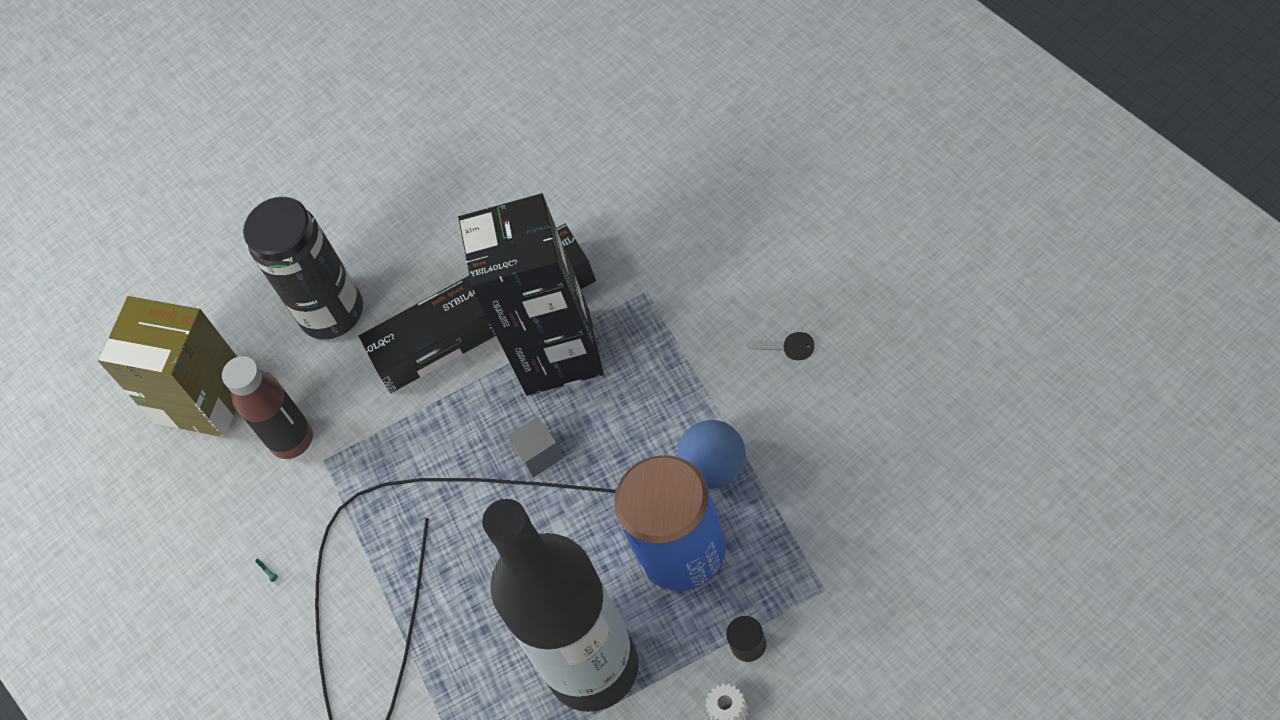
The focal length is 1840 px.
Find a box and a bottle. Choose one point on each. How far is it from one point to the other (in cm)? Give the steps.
Box: at (171, 365), depth ≈ 154.1 cm
Bottle: at (267, 408), depth ≈ 154.5 cm
Gap in the image plane ≈ 8.7 cm
Depth gap = 154.5 - 154.1 = 0.4 cm
Distance = √(gap in the image plane² + depth gap²) = √(8.7² + 0.4²) = 8.7 cm
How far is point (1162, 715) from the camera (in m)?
1.386
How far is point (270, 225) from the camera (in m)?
1.554
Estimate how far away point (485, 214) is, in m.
1.470
